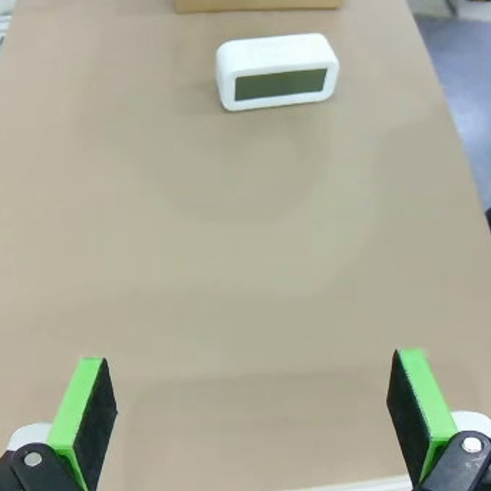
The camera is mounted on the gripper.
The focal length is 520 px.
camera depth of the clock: 566 millimetres.
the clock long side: 140 millimetres.
